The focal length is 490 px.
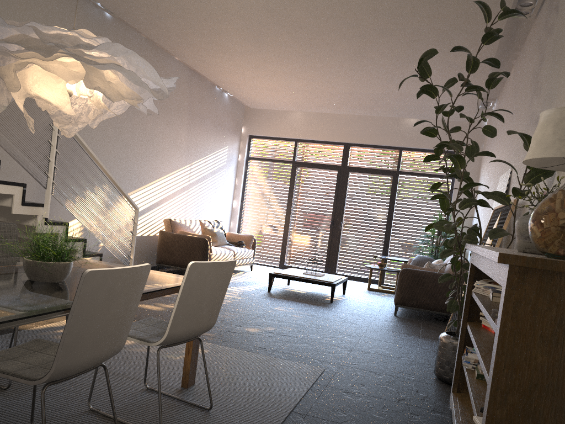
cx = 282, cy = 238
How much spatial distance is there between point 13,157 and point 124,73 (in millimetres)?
2523

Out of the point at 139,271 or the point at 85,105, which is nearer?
the point at 139,271

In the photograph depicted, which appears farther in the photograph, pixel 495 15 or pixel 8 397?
pixel 495 15

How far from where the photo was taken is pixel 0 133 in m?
4.03

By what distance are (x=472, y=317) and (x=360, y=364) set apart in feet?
3.69

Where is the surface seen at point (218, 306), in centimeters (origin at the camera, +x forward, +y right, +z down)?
(280, -37, 39)

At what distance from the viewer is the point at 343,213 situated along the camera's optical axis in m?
10.5

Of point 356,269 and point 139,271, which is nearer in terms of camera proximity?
point 139,271

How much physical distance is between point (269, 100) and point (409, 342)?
19.8ft

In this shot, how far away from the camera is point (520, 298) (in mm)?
1802

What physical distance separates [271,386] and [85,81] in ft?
7.43

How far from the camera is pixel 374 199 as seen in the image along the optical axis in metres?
10.4

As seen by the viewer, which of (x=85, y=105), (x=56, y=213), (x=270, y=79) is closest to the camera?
(x=85, y=105)

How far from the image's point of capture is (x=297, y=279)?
7.40 m

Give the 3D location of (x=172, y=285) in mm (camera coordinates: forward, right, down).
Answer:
(2869, -643, 271)

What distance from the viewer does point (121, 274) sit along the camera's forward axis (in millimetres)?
1955

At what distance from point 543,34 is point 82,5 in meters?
5.15

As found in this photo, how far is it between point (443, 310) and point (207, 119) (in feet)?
18.5

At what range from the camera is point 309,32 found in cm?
590

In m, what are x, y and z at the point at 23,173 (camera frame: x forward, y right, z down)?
(5.47, -2.90, -0.73)

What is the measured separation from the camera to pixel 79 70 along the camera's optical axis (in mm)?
2319

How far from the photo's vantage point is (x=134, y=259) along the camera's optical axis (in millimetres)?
7756

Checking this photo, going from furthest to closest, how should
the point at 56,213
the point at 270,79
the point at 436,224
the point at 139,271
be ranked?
the point at 270,79 → the point at 56,213 → the point at 436,224 → the point at 139,271
